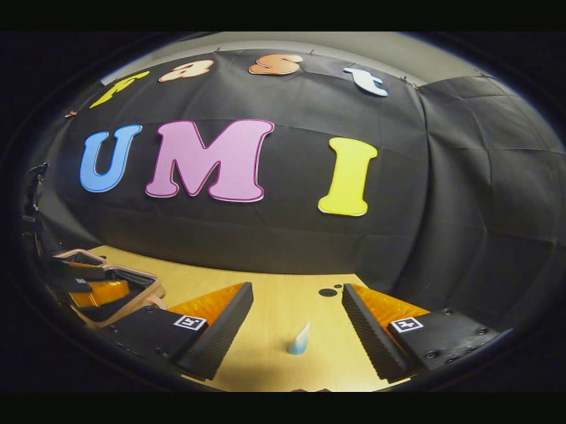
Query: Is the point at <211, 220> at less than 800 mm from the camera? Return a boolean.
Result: true
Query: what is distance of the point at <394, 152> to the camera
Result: About 492 mm from the camera.
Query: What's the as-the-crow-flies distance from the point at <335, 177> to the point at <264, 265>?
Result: ~388 mm
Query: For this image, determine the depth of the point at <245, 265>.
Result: The camera is 562 mm from the point at <245, 265>.
